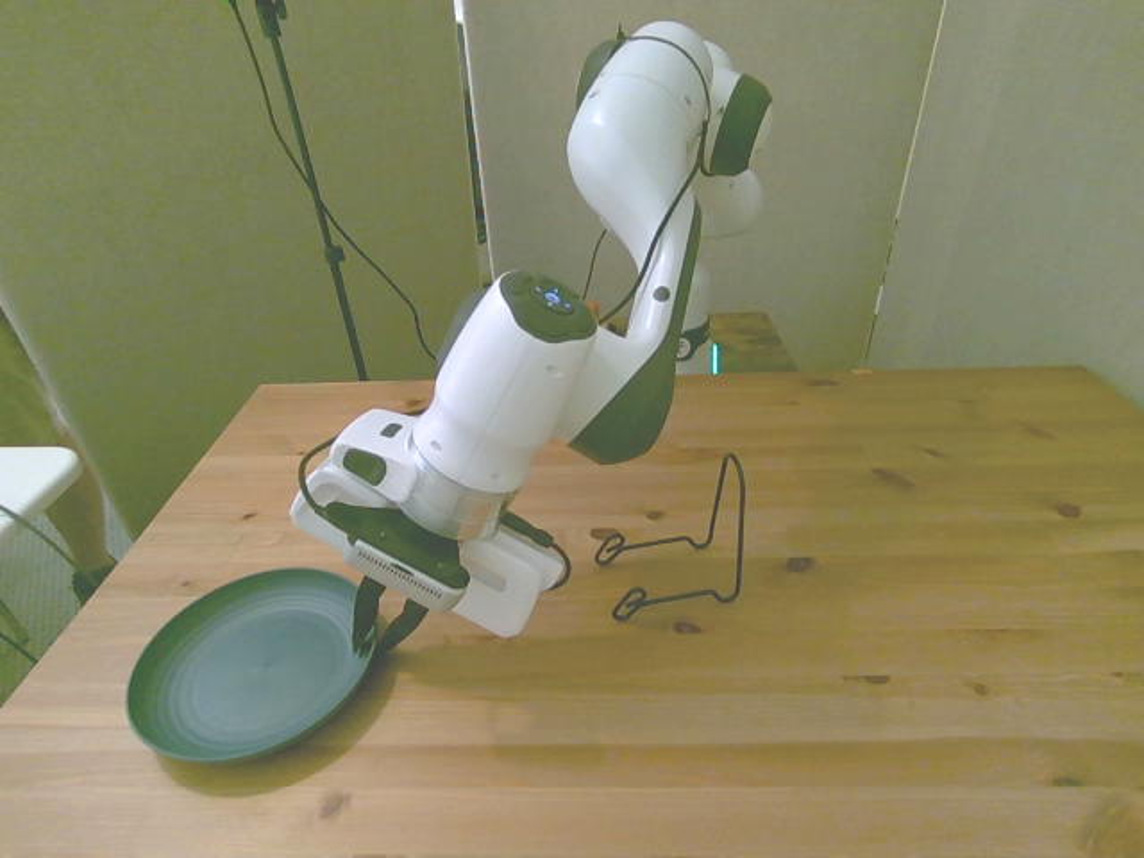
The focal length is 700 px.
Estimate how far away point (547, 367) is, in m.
0.425
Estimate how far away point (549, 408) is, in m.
0.443
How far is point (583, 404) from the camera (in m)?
0.519
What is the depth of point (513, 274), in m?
0.447
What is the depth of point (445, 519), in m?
0.474
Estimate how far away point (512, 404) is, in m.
0.432
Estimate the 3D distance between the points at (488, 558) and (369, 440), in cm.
12.0
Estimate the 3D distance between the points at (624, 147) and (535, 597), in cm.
37.2
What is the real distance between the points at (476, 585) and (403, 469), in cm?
11.1
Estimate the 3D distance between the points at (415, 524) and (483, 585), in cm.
7.1
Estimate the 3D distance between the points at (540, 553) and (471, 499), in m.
0.081
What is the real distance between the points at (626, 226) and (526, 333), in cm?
24.5
